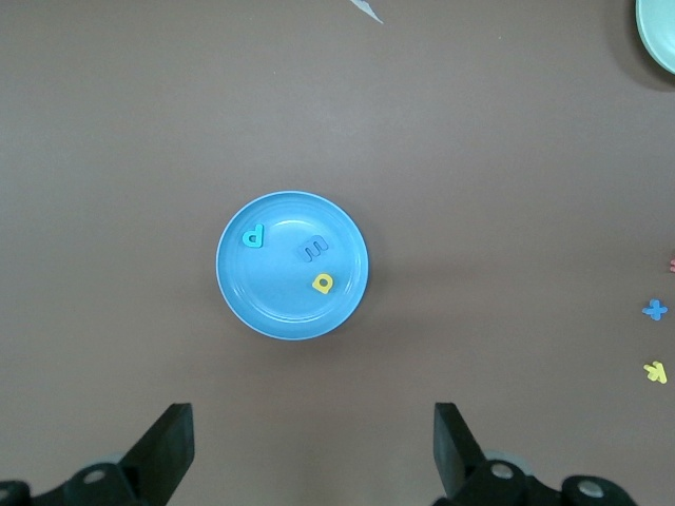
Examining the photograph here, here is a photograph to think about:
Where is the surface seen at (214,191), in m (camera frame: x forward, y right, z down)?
(0.538, -0.166, -0.087)

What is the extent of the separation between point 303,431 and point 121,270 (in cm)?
34.3

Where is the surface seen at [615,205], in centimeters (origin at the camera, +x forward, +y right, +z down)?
(54.6, 37.0, -7.1)

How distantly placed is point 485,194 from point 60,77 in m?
0.57

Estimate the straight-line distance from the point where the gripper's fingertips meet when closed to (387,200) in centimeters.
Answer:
40.9

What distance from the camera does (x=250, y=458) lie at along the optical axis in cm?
60.2

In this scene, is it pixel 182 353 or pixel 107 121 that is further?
pixel 182 353

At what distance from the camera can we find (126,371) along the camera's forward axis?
57.8 centimetres

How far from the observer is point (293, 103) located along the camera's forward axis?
0.52 m

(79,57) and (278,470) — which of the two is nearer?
(79,57)

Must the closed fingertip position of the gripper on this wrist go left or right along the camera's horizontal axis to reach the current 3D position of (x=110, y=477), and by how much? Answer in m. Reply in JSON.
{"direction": "left", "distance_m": 0.048}

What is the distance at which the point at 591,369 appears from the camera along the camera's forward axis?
0.58 metres

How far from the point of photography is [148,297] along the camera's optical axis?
0.56 metres

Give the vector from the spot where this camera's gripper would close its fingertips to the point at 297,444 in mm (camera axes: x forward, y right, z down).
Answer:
(435, -53, 213)

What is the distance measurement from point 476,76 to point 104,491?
559mm

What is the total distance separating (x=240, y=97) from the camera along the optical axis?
1.703ft

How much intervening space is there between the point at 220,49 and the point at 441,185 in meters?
0.33

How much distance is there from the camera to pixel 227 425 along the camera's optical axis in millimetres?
593

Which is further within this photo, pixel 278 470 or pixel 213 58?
pixel 278 470

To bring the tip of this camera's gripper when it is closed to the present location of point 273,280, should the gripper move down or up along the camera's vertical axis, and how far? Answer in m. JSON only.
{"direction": "up", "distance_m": 0.031}

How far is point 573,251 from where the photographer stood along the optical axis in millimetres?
556

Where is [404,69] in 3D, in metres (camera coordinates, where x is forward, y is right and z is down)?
(0.516, 0.081, -0.239)

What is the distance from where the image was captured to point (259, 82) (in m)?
0.52

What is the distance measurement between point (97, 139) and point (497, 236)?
54.2 cm

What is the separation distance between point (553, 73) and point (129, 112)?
1.790ft
